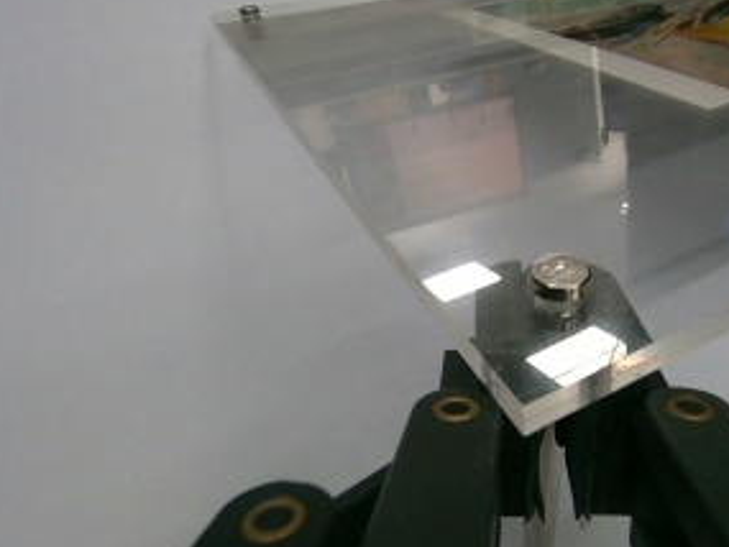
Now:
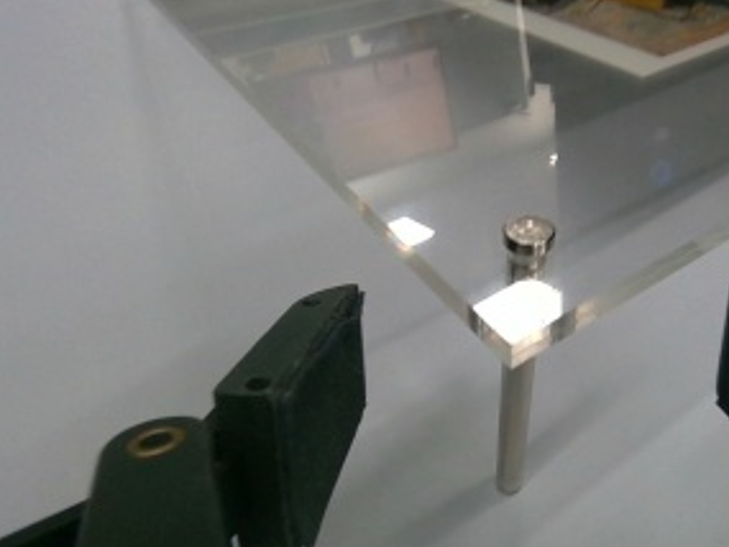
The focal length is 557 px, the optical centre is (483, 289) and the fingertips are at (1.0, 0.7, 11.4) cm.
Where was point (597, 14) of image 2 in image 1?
[662, 47]
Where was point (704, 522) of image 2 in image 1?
out of view
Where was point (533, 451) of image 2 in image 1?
[567, 524]
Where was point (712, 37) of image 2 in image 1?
out of view
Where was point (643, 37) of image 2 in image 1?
[712, 69]
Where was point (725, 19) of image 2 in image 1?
out of view
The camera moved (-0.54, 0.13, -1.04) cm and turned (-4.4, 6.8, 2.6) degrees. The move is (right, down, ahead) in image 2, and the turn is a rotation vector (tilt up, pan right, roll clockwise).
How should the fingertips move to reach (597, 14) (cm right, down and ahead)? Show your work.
In image 1: (662, 47)
Lens distortion: small, but the point shifts too little to triangulate reliably
Depth ≈ 16.8 cm
Right of the camera = (x - centre x) · depth / focal length = (597 - 483) · 16.8 / 557 = 3.4 cm
Down from the camera = (y - centre y) · depth / focal length = (14 - 289) · 16.8 / 557 = -8.3 cm
From the fingertips = (right, down, depth) - fingertips = (3.4, -8.3, 16.8) - (1.0, 0.7, 11.4) = (2.4, -9.0, 5.4) cm
Between the fingers? no
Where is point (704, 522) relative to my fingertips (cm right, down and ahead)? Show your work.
In image 1: out of view, so can't triangulate
Depth ≈ 12.7 cm
Right of the camera = (x - centre x) · depth / focal length = (704 - 483) · 12.7 / 557 = 5.0 cm
Down from the camera = (y - centre y) · depth / focal length = (522 - 289) · 12.7 / 557 = 5.3 cm
From the fingertips = (right, down, depth) - fingertips = (5.0, 5.3, 12.7) - (1.0, 0.7, 11.4) = (4.0, 4.6, 1.3) cm
Between the fingers? no
